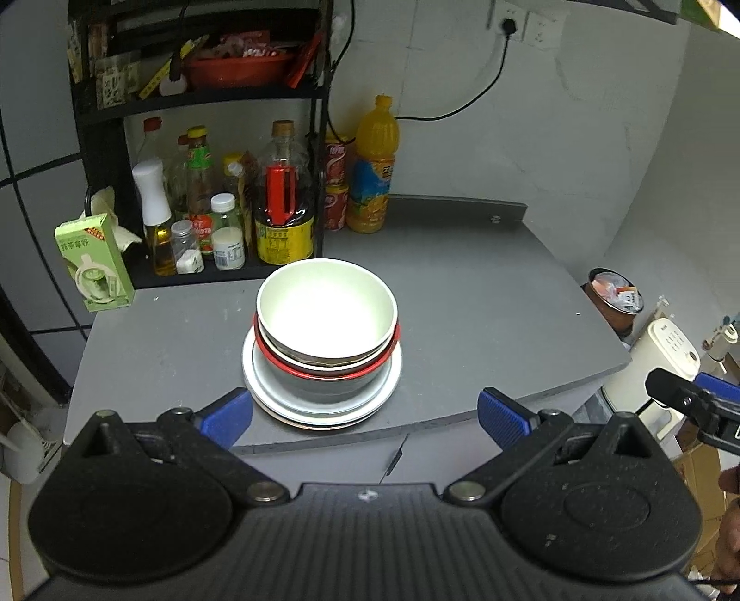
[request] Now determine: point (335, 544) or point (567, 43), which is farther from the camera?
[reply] point (567, 43)
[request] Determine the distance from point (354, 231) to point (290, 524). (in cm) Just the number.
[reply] 68
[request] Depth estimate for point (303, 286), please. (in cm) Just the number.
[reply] 41
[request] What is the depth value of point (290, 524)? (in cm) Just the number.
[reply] 5
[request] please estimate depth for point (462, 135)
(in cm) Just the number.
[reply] 67
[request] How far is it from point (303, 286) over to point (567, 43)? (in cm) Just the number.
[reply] 80
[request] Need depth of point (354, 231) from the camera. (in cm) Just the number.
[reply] 70
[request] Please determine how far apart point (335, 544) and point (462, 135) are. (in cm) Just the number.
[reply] 78
